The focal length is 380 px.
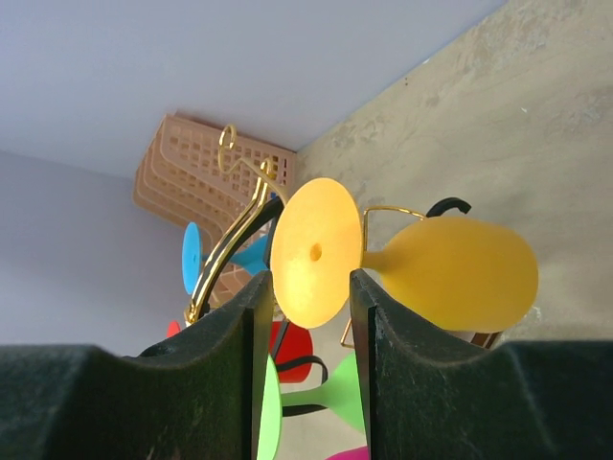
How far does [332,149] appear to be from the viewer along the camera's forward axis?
69.4 cm

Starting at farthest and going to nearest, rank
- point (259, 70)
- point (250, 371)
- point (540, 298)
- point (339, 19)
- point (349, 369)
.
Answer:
1. point (259, 70)
2. point (339, 19)
3. point (540, 298)
4. point (349, 369)
5. point (250, 371)

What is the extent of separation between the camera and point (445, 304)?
0.21 m

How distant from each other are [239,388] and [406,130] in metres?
0.51

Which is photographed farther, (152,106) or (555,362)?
(152,106)

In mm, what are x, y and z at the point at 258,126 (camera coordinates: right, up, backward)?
(-105, 209, -721)

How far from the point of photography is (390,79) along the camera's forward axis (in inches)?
22.55

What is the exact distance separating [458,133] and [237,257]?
305mm

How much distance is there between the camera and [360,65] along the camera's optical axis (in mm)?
549

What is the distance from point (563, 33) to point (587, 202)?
0.18 m

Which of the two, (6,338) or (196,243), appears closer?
(196,243)

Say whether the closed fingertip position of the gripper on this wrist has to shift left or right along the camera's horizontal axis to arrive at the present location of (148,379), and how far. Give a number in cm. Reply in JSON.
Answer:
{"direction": "left", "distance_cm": 1.9}

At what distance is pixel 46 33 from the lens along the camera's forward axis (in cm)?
50.7

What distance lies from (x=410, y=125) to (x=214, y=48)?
0.30 meters

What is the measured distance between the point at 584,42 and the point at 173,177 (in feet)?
2.17

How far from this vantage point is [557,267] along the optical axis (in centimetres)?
34.3

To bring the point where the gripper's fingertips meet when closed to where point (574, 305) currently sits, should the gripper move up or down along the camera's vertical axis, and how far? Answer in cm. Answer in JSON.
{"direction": "down", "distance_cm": 4.6}

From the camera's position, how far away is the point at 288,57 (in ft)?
1.76

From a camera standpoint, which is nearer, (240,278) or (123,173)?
(240,278)

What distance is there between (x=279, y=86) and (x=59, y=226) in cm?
64.0

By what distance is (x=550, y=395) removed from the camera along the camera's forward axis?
0.103 feet

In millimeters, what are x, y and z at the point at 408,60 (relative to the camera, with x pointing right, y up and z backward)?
(136, 248, -533)

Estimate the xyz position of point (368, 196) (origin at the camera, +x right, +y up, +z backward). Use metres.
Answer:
(0.086, 0.060, -0.589)

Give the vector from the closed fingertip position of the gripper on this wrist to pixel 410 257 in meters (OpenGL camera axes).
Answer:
(0.059, 0.003, -0.075)

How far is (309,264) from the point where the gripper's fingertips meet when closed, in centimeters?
3.1

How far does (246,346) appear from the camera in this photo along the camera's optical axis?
0.302 feet

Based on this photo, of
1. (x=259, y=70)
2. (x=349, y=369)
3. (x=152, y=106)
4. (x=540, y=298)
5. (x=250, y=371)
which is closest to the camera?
(x=250, y=371)
